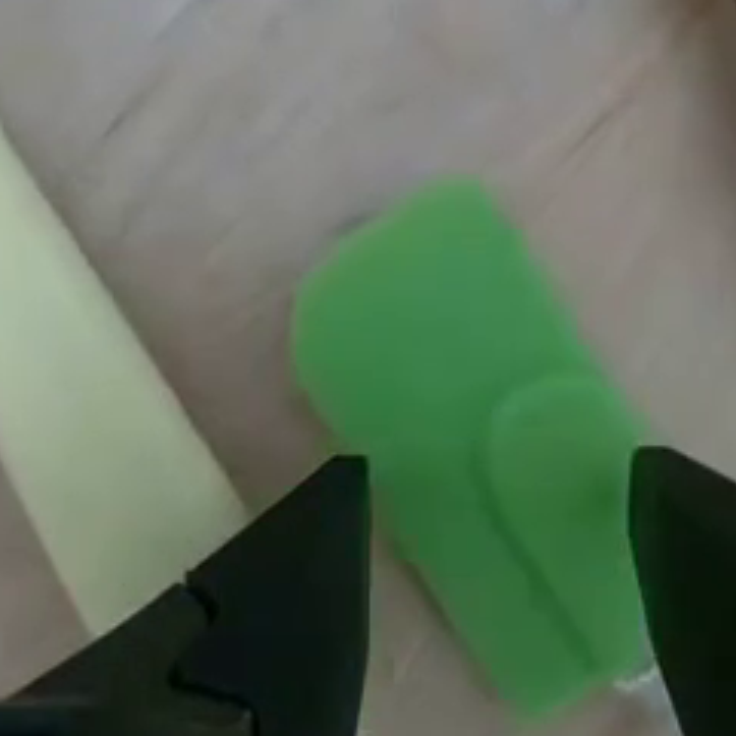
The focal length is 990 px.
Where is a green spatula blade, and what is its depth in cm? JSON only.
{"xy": [450, 410], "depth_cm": 11.6}
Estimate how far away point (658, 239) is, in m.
0.129
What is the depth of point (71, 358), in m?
0.103
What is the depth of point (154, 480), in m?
0.104
